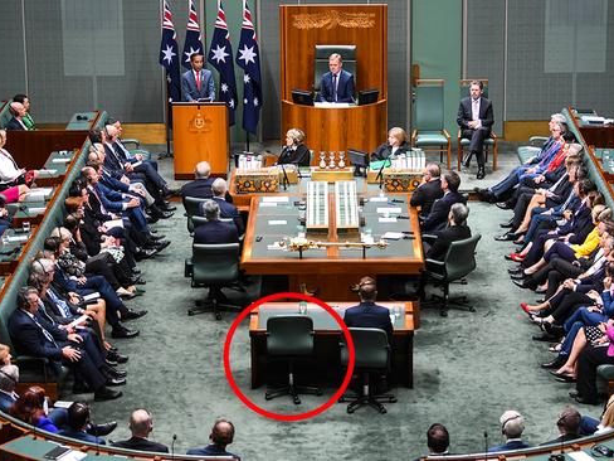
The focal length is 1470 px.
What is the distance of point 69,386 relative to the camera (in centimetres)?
1294

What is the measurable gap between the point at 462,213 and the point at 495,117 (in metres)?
7.39

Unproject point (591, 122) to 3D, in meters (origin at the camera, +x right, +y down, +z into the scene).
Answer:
(3.58, -1.35, 18.49)

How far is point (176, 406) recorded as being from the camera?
1254cm

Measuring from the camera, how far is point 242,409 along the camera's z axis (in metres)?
12.4

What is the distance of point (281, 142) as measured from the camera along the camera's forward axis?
848 inches

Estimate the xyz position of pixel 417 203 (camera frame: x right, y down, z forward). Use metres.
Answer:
(1.19, -0.29, 15.86)

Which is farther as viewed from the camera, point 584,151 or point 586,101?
point 586,101

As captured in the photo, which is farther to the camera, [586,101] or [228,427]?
[586,101]

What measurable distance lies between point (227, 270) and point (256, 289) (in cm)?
97

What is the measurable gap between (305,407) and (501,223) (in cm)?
600

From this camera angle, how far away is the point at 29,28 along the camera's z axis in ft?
71.0

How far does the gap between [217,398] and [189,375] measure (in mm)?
622

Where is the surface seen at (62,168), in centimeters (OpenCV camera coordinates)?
(-279, -71, 1688)

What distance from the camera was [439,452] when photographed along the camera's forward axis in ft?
32.5

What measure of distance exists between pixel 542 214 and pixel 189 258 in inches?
154

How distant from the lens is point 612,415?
33.5 ft

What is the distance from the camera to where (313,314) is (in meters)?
12.9

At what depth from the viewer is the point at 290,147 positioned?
17.7 meters

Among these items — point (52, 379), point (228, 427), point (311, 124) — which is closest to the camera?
point (228, 427)

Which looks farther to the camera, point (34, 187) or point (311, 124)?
point (311, 124)

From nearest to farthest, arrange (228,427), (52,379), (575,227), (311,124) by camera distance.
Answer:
(228,427)
(52,379)
(575,227)
(311,124)

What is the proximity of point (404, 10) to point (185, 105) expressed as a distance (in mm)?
4021
